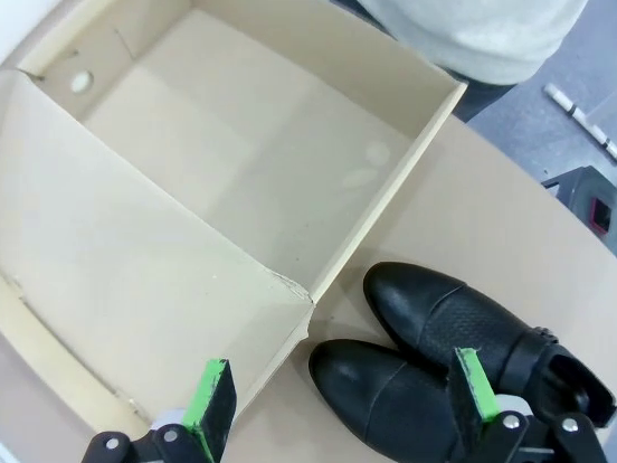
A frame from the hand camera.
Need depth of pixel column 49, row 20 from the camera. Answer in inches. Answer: ~16.8in
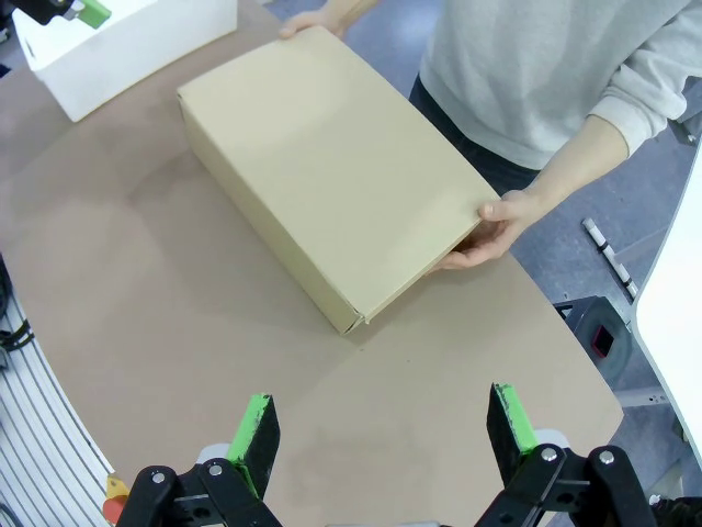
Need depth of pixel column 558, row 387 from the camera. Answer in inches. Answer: ~19.6in
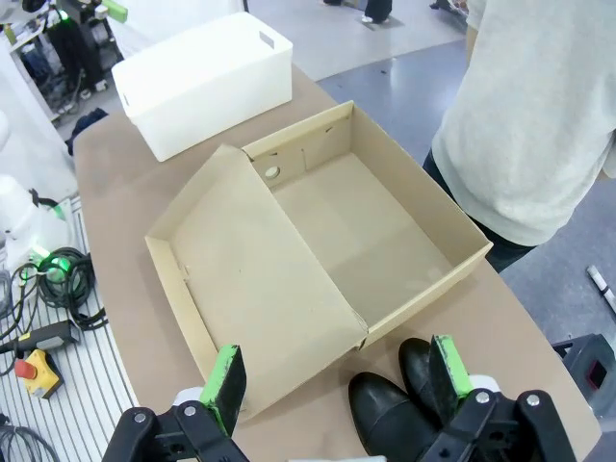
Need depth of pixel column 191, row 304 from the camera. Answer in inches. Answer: ~20.1in
